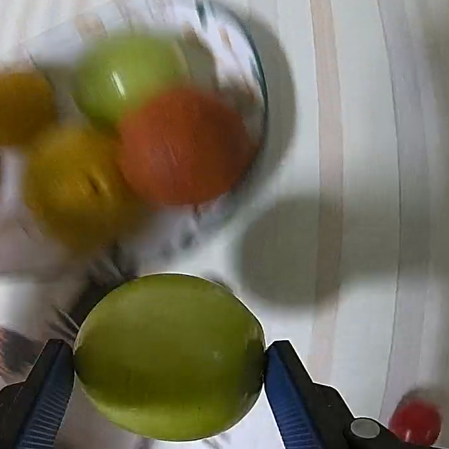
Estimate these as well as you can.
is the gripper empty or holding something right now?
It's holding a green, rounded fruit-like object between its two fingers.
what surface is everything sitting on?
A pale striped cloth
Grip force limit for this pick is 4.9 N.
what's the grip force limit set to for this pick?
The grip force limit is 4.9 N.
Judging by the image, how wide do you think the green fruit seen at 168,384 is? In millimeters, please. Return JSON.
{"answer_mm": 53}
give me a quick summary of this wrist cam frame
A gripper holds a green fruit-like object over a pale striped cloth, with a plate of blurry green, red-orange and yellow fruit at the upper left and a small red object at the lower right.
